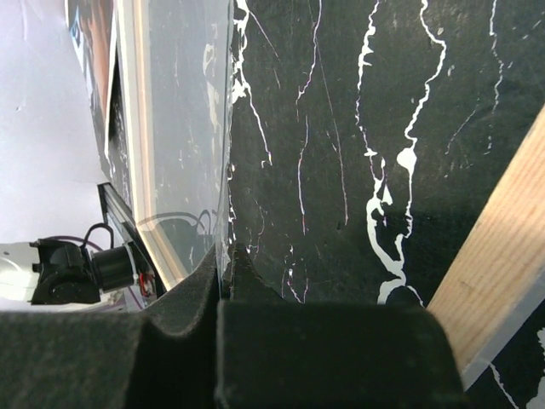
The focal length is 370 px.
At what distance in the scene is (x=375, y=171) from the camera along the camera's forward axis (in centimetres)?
13.1

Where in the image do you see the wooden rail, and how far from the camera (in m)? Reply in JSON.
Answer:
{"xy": [540, 196], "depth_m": 0.072}

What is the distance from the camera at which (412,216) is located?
12.2 cm

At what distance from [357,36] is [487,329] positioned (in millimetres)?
96

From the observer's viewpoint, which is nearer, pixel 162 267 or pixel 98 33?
pixel 162 267

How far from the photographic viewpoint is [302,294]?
186mm

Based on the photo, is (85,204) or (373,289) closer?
(373,289)

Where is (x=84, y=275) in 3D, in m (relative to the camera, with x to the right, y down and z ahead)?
(-0.253, 0.096, 0.477)

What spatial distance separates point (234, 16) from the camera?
0.187 m

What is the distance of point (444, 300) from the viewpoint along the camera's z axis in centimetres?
9.5

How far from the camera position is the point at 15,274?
17.01 inches

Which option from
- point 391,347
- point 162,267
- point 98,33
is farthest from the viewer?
point 98,33

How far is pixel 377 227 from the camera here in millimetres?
136

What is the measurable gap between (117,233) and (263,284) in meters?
0.664

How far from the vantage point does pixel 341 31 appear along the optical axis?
131 millimetres

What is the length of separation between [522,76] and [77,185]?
31.69 inches

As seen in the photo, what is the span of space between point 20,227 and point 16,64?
1.037 feet

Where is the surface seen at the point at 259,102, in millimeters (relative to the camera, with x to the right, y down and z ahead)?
(-7, -51, 184)
